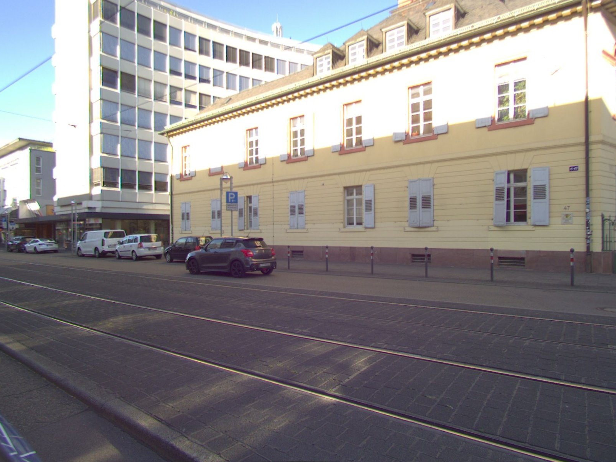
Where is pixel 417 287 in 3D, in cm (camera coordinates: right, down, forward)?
(306, 154, 1088)

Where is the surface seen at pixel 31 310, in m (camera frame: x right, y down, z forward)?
(-5.45, 1.52, 7.48)

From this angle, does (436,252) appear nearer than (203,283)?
No

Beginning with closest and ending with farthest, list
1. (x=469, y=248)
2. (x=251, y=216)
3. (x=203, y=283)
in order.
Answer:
(x=203, y=283), (x=469, y=248), (x=251, y=216)

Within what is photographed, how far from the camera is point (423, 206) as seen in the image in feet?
53.9

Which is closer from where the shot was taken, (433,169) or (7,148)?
(433,169)

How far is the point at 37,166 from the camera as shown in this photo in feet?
165

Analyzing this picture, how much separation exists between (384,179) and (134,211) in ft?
100

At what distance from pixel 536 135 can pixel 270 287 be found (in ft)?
36.1

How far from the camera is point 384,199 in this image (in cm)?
1774

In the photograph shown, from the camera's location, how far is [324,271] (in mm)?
15435

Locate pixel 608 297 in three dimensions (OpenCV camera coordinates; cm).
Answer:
(688, 147, 892)

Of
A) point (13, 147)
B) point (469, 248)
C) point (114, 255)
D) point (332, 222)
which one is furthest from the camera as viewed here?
point (13, 147)

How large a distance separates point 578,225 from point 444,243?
15.0 ft

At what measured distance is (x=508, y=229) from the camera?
1453 cm

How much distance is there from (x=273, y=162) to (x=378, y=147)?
6730mm

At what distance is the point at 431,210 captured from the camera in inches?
642

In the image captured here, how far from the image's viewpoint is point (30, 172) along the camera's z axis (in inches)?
1943

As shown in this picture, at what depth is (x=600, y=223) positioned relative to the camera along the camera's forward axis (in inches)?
506

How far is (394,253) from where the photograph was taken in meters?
17.4

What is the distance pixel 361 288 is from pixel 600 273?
327 inches

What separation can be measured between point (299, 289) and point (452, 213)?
28.7 ft

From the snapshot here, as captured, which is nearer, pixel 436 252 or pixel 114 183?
pixel 436 252
